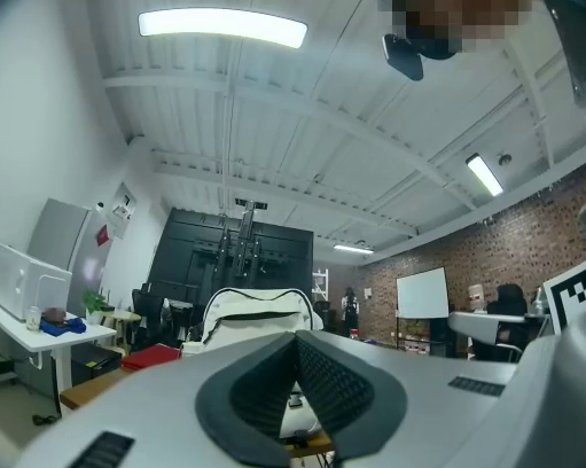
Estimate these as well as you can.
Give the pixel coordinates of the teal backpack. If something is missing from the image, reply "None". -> None
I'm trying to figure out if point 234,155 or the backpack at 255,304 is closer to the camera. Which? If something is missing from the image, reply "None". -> The backpack at 255,304.
